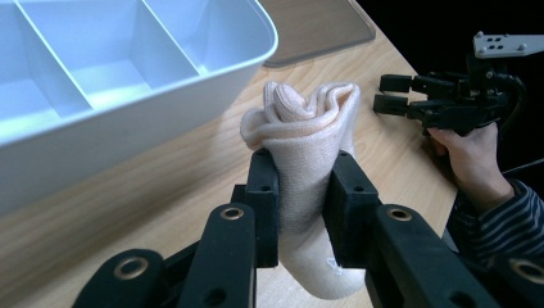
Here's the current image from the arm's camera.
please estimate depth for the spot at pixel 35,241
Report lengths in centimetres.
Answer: 13.7 centimetres
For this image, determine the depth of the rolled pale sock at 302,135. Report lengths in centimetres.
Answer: 8.7 centimetres
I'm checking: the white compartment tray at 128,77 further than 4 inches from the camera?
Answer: Yes
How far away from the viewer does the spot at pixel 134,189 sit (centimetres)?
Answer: 17.1 centimetres
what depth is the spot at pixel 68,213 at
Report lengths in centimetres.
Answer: 14.9 centimetres
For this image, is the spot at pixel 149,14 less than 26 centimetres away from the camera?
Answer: Yes
